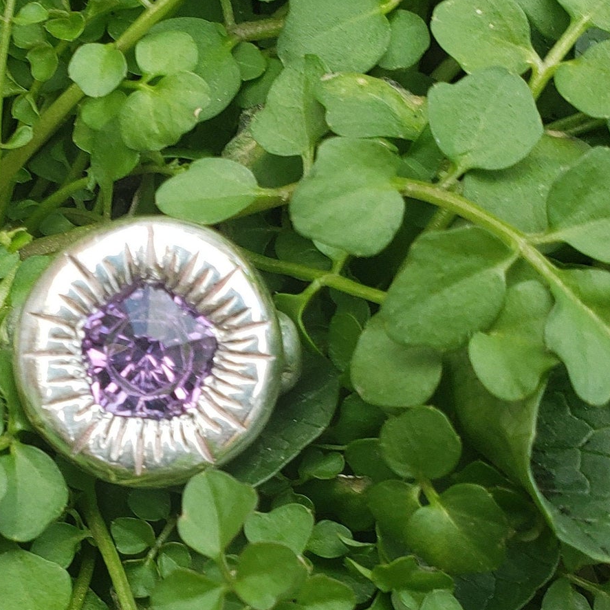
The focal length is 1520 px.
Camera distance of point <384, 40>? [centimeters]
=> about 13.4 centimeters
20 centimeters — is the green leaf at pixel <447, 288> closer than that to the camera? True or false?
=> true
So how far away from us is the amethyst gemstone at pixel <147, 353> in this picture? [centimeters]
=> about 12.4 centimeters
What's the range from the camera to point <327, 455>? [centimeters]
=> about 13.2 centimeters
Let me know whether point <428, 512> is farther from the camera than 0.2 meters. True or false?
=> false
